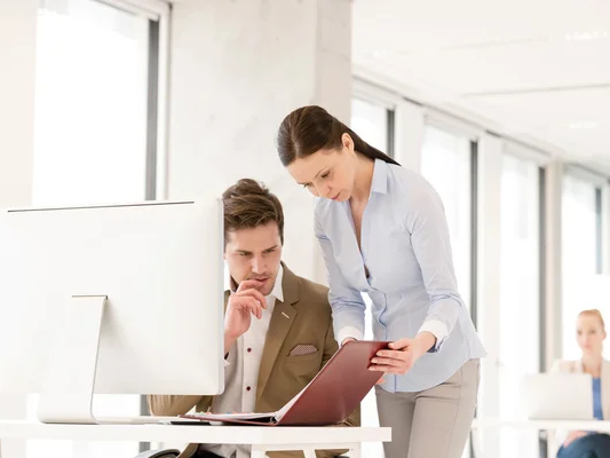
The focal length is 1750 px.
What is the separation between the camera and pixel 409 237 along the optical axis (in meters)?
4.22

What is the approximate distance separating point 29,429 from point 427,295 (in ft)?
4.13

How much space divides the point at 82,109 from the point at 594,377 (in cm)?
372

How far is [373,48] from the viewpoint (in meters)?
10.0

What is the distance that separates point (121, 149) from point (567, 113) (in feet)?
17.1

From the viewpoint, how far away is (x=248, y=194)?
4569 mm

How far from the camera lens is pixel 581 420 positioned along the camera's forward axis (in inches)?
319

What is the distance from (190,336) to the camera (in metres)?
3.36

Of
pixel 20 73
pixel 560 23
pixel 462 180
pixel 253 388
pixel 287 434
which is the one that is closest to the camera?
pixel 287 434

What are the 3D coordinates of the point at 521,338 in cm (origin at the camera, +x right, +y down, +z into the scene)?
(183, 92, 1482)

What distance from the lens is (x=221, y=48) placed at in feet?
27.9

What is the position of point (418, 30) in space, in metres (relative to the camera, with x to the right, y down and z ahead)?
(0.61, -1.07, 9.48)

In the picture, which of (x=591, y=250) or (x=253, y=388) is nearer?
(x=253, y=388)

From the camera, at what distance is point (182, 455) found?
13.8 ft

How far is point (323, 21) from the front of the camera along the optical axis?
8175mm

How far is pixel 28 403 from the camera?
7262mm

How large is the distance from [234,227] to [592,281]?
11272 millimetres

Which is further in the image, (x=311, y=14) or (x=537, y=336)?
(x=537, y=336)

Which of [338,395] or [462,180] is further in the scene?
[462,180]

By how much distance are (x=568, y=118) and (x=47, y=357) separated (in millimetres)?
9986

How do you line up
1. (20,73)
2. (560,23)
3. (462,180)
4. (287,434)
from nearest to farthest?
(287,434), (20,73), (560,23), (462,180)

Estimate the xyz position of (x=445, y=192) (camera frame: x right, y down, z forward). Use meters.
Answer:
(1.04, -0.27, 12.96)

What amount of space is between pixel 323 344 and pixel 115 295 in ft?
3.64
